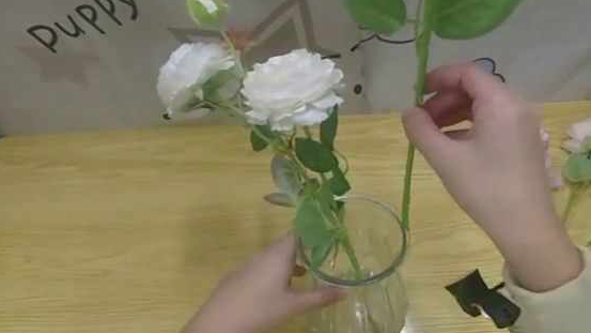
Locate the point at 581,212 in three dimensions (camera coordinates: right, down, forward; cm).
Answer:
(34.1, 6.0, 61.0)

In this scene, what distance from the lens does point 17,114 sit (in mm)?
762

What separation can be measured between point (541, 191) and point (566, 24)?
0.484 meters

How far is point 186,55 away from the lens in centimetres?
40.7

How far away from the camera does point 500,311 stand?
307 millimetres

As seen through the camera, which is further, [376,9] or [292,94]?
[292,94]

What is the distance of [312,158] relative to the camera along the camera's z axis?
41.9cm

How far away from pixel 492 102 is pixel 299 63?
0.146 metres

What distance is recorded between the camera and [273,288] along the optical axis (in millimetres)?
398

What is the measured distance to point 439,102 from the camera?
313 mm

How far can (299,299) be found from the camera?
408 millimetres

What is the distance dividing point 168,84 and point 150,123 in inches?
14.85

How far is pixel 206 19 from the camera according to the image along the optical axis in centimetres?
39.5

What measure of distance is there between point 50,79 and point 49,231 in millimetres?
212

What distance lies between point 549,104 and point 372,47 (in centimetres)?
28.3

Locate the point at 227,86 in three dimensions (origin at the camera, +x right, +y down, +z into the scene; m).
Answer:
(-0.055, -0.072, 0.442)

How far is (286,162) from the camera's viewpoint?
43.4 cm

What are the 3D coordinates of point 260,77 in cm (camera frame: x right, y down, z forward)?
(-2.4, -6.8, 37.5)

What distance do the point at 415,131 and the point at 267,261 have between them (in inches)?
6.74
